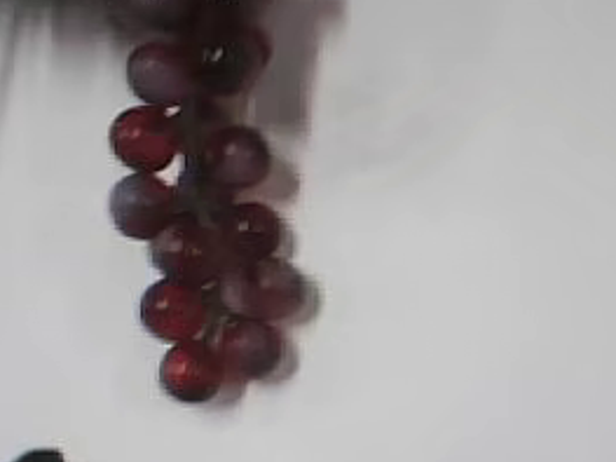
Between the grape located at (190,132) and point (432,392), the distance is 4 inches.
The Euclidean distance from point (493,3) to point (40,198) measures 6 inches.
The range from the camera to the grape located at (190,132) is 12 inches.
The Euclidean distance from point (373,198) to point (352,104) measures 1 inch.
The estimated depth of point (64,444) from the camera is 13 inches.
